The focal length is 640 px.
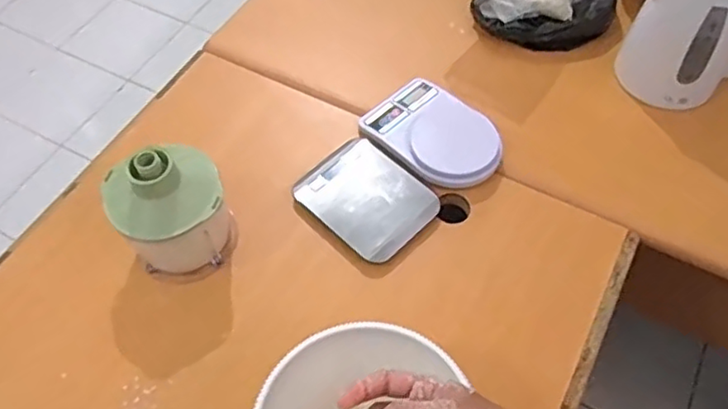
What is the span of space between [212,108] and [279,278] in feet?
1.01

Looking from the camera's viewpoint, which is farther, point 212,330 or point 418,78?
point 418,78

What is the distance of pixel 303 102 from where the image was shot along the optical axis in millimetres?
991

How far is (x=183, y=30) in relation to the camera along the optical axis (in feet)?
6.66

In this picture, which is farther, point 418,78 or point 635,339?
point 635,339

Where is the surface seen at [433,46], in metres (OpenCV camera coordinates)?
(0.114, -0.259, 1.042)

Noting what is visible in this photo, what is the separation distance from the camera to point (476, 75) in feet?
3.21

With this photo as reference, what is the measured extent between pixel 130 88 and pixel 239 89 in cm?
118.5

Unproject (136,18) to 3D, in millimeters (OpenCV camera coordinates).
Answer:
(-729, -597, 2050)

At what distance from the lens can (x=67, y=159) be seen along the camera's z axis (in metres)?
1.77

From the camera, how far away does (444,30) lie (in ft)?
3.47

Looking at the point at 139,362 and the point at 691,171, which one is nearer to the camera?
the point at 139,362

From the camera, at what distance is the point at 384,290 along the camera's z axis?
0.83 metres

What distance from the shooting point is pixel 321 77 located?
1044 mm

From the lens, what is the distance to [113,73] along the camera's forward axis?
2053mm

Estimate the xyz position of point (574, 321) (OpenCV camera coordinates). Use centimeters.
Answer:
(27.1, 15.1, 81.8)

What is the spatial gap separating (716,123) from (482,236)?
0.42 m

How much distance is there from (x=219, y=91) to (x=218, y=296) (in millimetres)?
345

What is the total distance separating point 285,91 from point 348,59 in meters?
0.13

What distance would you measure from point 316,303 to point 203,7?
152.5 centimetres

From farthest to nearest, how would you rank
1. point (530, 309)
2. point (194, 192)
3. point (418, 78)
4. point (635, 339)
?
1. point (635, 339)
2. point (418, 78)
3. point (530, 309)
4. point (194, 192)

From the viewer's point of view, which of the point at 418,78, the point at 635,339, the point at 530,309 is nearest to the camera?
the point at 530,309

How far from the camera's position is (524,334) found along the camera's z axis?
0.83m
